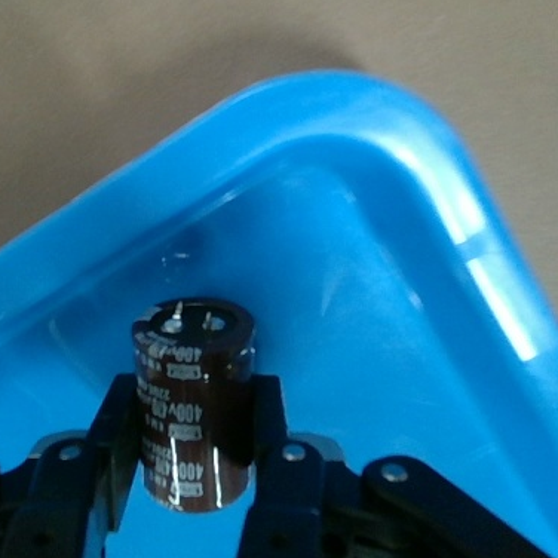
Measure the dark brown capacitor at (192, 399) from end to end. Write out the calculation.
Physical span ≈ 5.0 cm
Opposite edges: (192, 300), (192, 511)
Span in the image = 511 - 300 = 211 px
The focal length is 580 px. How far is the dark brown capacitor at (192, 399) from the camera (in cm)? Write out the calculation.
Distance = focal length · physical span / span in the image = 580 · 5.0 / 211 = 13.7 cm
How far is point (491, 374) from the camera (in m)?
0.149
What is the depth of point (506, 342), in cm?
13.3
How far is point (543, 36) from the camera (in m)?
0.142
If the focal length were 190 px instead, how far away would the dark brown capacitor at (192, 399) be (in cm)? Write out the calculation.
Distance = focal length · physical span / span in the image = 190 · 5.0 / 211 = 4.5 cm
